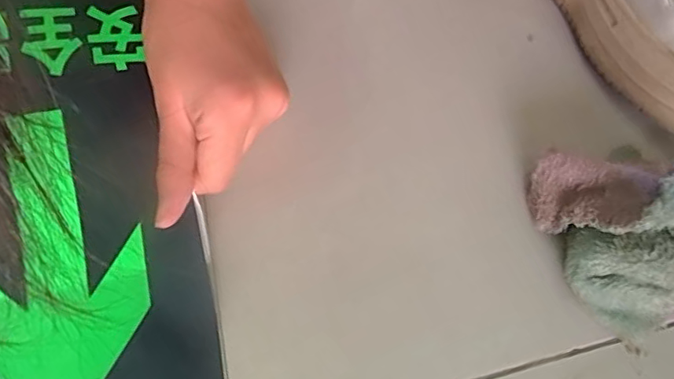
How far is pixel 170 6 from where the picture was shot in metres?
0.26

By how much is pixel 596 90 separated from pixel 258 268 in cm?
23.3

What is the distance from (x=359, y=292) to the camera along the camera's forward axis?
0.881 feet

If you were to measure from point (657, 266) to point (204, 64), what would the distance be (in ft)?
0.75

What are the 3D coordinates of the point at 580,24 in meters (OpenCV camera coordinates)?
(0.159, -0.107, 0.336)

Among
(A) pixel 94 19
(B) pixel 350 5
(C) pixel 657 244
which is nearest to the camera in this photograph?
(C) pixel 657 244

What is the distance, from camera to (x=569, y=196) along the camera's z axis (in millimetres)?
272

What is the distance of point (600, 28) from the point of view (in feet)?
1.04

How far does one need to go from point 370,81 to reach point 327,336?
16.2 centimetres

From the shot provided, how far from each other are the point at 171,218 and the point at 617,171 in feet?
0.73

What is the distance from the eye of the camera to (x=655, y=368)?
9.87 inches

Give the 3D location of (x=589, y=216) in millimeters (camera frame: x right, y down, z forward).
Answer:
(124, 13, 256)

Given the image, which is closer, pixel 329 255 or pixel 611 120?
pixel 329 255

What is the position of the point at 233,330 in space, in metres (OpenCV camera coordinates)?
(-0.049, 0.068, 0.265)

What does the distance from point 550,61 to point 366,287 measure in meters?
0.20

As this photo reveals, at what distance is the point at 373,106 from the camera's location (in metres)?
0.33

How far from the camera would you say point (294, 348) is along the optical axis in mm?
260

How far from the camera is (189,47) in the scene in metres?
0.25

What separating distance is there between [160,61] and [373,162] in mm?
124

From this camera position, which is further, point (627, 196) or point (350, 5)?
point (350, 5)

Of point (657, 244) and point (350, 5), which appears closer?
point (657, 244)

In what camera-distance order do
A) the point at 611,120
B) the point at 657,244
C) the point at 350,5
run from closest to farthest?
the point at 657,244 → the point at 611,120 → the point at 350,5

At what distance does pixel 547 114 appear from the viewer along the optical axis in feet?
1.04
